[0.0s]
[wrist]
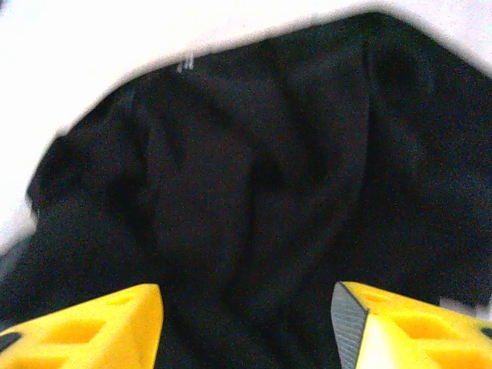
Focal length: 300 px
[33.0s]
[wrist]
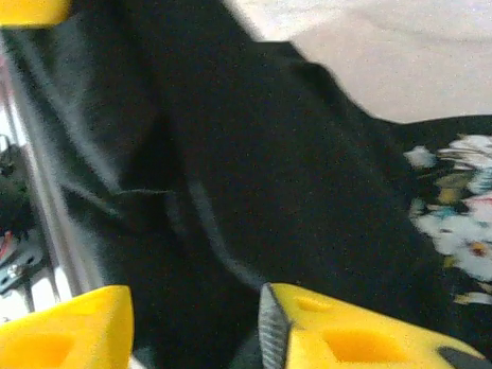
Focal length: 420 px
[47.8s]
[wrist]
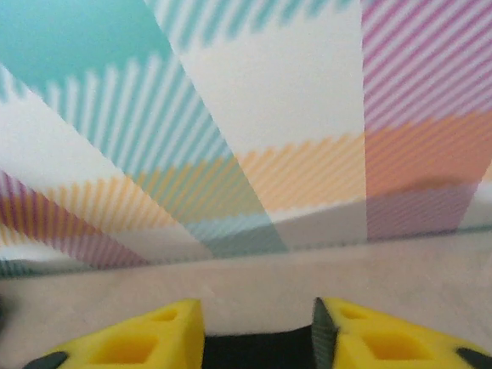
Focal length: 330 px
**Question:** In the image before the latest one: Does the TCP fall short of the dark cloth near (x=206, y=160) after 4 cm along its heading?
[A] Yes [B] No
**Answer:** B

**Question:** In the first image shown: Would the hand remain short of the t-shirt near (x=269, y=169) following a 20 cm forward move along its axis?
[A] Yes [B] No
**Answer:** B

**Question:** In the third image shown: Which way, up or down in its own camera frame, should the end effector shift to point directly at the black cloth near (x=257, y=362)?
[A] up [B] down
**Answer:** B

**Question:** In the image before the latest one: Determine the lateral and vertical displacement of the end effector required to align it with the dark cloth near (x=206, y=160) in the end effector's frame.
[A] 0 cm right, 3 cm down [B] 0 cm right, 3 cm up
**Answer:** B

